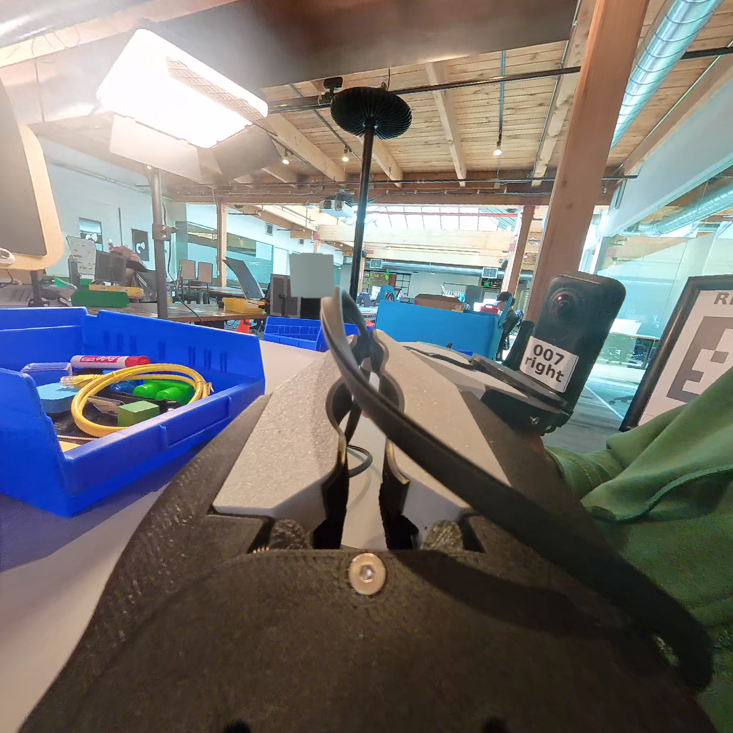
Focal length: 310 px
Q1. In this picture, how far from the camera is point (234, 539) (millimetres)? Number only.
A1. 59

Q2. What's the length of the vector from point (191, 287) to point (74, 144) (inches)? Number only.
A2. 111.6

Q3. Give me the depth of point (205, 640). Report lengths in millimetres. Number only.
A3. 43

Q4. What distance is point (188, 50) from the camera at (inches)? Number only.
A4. 18.7

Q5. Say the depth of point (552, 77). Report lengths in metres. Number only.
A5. 3.179

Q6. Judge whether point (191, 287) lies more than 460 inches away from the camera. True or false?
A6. false

